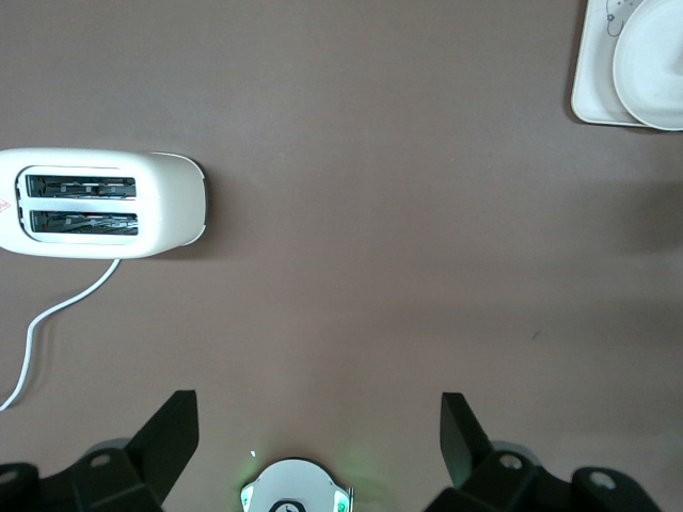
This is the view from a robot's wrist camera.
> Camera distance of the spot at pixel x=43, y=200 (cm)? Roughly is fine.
Estimated at 48cm.
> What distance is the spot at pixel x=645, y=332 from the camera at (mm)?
Somewhere near 669mm.
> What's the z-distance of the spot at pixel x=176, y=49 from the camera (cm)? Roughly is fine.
Close to 59cm.
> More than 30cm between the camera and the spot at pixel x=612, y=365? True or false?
True.
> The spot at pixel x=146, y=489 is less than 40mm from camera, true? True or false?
False.
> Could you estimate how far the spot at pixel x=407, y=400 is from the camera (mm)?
I'd estimate 693mm.
